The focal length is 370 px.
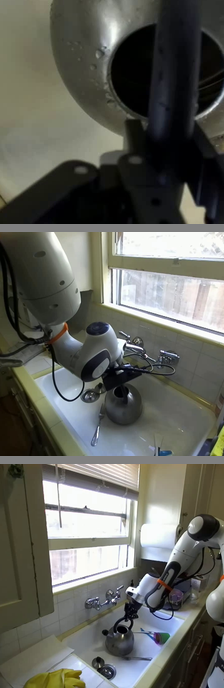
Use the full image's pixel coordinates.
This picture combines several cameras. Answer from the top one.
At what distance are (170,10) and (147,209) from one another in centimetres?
8.8

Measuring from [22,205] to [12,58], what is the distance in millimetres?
280

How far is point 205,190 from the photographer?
138 mm

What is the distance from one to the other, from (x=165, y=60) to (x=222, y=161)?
44 millimetres

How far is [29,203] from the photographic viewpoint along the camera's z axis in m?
0.102

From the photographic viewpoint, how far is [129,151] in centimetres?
14.2

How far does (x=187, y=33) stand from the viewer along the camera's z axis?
0.485 ft

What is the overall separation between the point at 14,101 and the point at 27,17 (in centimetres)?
8.9

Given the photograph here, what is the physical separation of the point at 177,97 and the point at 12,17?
0.264 meters

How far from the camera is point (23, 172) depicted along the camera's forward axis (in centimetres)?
36.1

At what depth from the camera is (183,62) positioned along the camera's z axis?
0.478 ft

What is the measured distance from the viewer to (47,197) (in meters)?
0.105

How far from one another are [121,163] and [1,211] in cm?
4.4

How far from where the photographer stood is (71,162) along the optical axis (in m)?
0.123

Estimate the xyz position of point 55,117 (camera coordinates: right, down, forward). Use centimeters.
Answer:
(-6.1, 0.5, 40.1)

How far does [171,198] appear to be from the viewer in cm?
10.1

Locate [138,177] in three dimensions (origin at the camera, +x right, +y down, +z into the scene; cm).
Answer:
(0.8, 2.0, 11.7)

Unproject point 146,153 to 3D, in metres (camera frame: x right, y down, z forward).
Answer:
(0.012, 0.015, 0.138)
